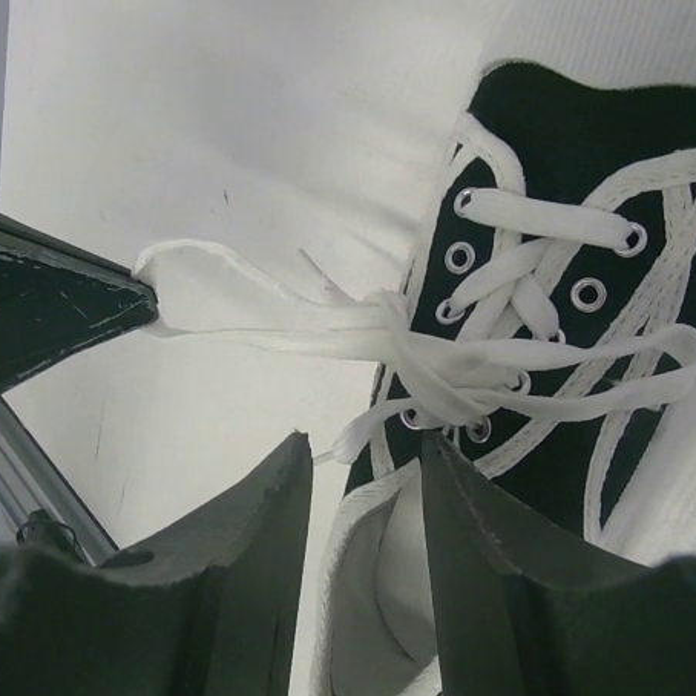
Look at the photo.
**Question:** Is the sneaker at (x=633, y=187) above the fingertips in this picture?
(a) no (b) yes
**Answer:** (b) yes

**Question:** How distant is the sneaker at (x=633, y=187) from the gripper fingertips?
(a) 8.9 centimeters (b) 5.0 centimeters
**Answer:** (a) 8.9 centimeters

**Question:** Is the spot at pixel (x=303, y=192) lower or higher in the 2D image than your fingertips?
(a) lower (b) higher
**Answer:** (b) higher

